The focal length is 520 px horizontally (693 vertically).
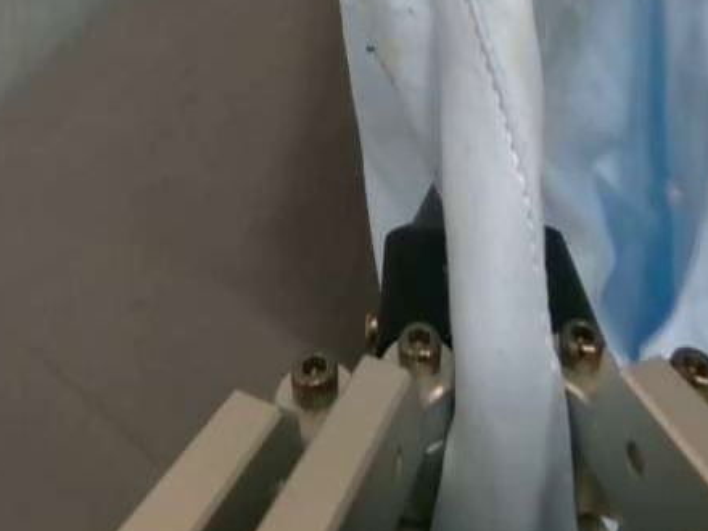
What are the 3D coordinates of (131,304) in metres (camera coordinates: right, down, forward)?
(-0.120, 0.015, 0.300)

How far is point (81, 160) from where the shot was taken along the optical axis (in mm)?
361

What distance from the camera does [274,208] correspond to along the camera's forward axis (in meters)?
0.323

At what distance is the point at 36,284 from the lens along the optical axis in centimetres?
31.5

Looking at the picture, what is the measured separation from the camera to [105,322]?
29.7cm

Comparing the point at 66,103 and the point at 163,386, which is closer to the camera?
the point at 163,386

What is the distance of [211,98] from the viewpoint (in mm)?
378

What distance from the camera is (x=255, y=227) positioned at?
0.317 metres

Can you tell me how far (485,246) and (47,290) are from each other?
0.292 meters

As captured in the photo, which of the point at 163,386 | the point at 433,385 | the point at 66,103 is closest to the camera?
the point at 433,385

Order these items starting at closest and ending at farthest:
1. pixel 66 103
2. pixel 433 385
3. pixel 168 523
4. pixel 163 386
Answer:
pixel 168 523 < pixel 433 385 < pixel 163 386 < pixel 66 103

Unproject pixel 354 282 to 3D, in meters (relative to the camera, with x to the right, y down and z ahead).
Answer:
(0.001, 0.007, 0.294)

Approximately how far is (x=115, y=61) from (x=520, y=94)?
39.7cm

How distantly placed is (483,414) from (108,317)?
0.258 metres

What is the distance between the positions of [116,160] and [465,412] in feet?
1.069

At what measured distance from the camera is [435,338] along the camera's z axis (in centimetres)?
9.7

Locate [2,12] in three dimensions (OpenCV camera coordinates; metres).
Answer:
(-0.302, -0.165, 0.475)

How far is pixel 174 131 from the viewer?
0.366 m

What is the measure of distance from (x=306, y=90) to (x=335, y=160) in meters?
0.060

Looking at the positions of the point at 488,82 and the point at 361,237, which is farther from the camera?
the point at 361,237

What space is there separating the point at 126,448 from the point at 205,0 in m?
0.298

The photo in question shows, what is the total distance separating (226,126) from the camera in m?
0.363

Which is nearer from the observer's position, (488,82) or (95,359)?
(488,82)
